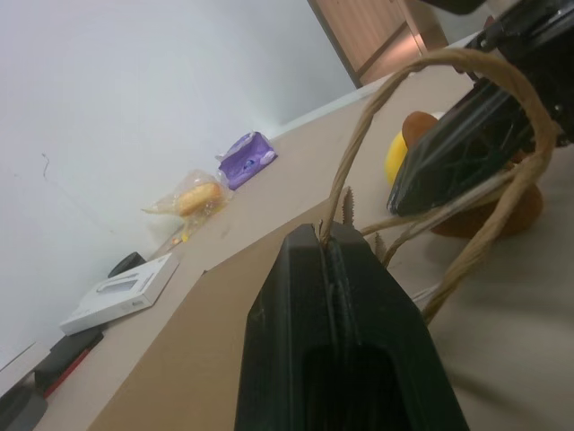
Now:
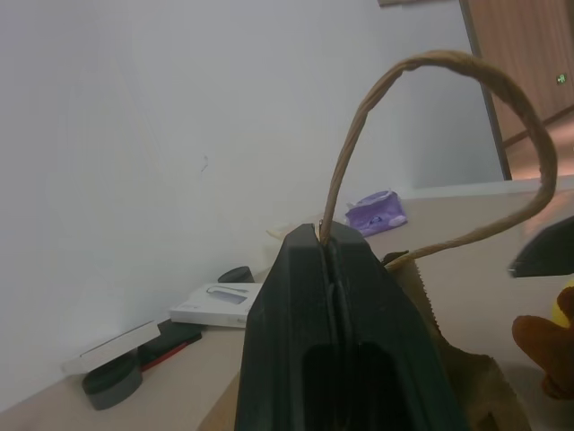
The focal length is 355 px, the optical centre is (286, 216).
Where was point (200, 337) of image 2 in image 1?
[101, 337]
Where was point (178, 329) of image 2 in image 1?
[76, 340]
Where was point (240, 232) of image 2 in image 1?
[115, 220]
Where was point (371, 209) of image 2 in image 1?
[242, 155]
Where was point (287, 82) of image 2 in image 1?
[111, 48]
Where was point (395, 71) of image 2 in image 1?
on the gripper
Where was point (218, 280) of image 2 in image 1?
[108, 276]
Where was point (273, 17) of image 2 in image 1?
out of view
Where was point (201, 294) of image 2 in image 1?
[91, 296]
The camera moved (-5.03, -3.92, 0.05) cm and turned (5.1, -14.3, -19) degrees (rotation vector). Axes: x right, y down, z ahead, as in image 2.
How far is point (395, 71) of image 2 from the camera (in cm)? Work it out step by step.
In image 1: it moves with the camera, so can't triangulate
Estimated depth ≈ 7.0 cm
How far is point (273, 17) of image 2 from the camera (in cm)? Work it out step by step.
In image 1: out of view, so can't triangulate
Estimated depth ≈ 78.0 cm
